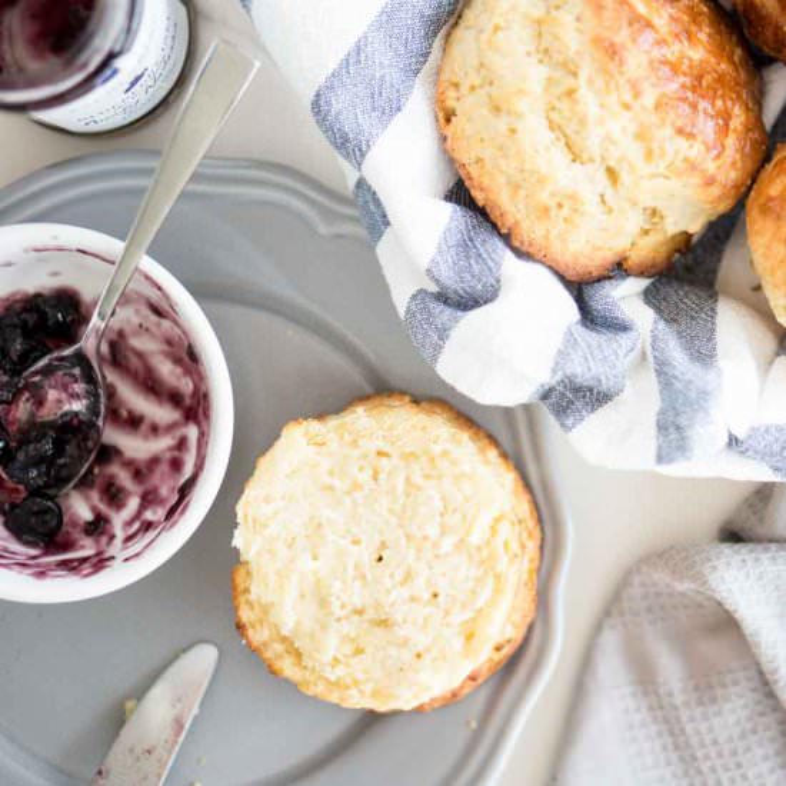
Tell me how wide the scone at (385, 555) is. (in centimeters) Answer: Roughly 7.5 cm
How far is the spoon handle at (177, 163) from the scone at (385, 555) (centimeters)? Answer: Roughly 10.8 cm
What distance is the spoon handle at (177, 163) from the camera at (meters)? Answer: Roughly 0.410 m
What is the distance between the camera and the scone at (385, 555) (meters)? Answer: Roughly 0.439 m
